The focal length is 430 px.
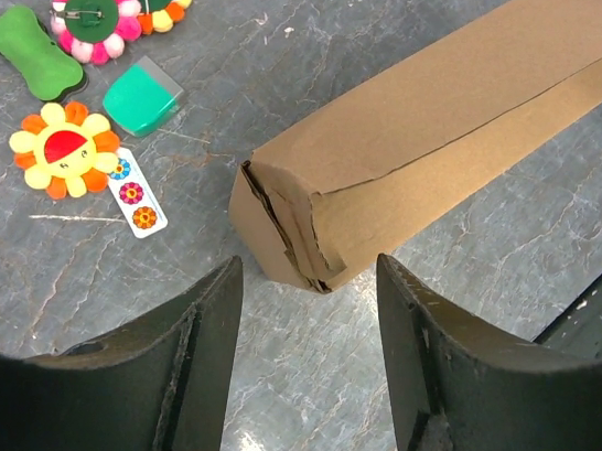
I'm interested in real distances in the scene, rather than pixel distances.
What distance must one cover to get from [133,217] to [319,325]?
168 millimetres

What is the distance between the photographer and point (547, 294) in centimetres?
39.0

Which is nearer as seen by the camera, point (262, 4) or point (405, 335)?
point (405, 335)

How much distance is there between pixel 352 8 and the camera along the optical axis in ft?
1.25

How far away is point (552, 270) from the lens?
0.39 m

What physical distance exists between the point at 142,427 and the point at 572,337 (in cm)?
42.8

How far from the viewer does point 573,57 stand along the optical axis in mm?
170

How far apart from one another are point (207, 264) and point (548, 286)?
30.6 cm

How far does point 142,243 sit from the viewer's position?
33.4 cm

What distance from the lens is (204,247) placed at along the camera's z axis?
1.122 ft

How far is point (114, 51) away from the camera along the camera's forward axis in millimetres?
328

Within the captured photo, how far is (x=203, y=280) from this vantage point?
0.389 feet

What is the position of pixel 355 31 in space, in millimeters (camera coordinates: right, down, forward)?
(49, -175, 381)

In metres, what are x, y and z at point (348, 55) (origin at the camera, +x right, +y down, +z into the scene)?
(0.043, -0.151, 0.378)

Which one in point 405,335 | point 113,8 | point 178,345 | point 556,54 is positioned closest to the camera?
point 178,345

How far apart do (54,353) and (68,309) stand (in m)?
0.03

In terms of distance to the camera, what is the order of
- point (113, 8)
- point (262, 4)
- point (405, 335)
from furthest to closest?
point (262, 4)
point (113, 8)
point (405, 335)

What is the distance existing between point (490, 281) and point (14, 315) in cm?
38.0

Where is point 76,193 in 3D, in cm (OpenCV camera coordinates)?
(-16.6, -2.4, 32.2)

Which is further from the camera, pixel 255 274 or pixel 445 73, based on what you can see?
pixel 255 274

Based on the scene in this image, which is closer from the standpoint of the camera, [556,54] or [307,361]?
[556,54]

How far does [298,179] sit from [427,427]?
9.7 cm

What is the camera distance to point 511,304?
1.254ft
